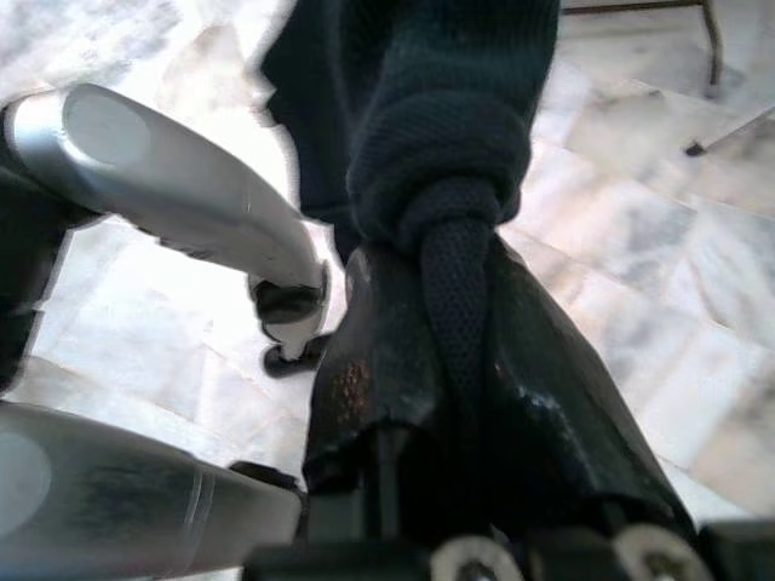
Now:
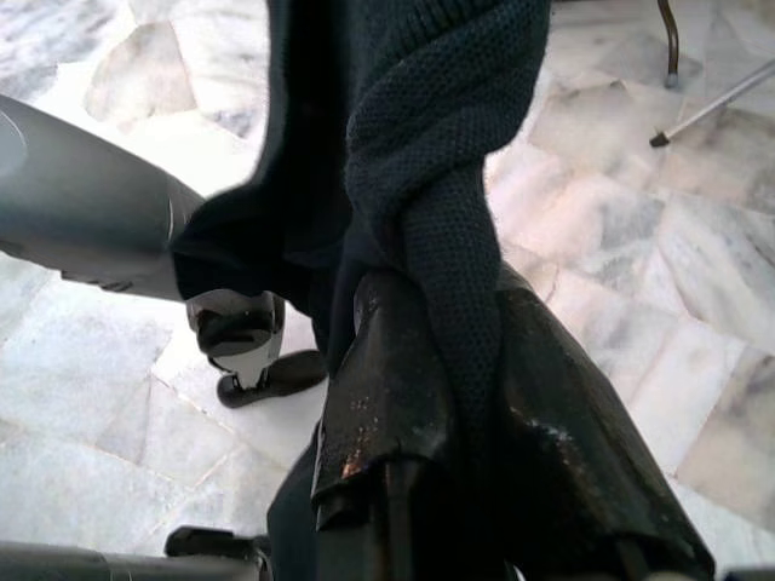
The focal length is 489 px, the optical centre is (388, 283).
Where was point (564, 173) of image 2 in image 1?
[597, 178]
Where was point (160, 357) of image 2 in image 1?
[212, 329]
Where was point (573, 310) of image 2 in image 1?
[597, 308]
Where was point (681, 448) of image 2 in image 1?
[694, 445]
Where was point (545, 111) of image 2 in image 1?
[582, 118]
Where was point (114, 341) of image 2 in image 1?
[173, 312]
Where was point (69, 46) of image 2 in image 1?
[144, 46]
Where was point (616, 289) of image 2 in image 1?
[641, 291]
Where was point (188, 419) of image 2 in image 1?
[235, 385]
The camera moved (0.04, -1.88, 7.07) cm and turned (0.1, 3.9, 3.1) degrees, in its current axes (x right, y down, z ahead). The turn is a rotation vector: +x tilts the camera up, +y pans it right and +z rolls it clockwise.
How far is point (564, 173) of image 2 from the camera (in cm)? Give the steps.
In image 1: (597, 178)
Lens distortion: small
With the camera's turn undone = (597, 178) rotated by (-0.1, -3.9, -3.1) degrees = (553, 172)
Parallax in x = 553 - 564 = -11 px
Pixels from centre = 553 - 388 = 165 px
Depth = (focal length * move right - pixels from centre * move ahead) / parallax = (489 * 0.04 - 165 * 7.07) / (-11) = (19.56 - 1166.55) / (-11) = -1146.99 / (-11) = 104.3 cm
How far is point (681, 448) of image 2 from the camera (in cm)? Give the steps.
In image 1: (694, 445)
Lens distortion: small
With the camera's turn undone = (694, 445) rotated by (-0.1, -3.9, -3.1) degrees = (658, 424)
Parallax in y = 424 - 448 = -24 px
Pixels from centre = 424 - 283 = 141 px
Depth = (focal length * move down - pixels from centre * move ahead) / parallax = (489 * (-1.88) - 141 * 7.07) / (-24) = (-919.32 - 996.87) / (-24) = -1916.19 / (-24) = 79.8 cm
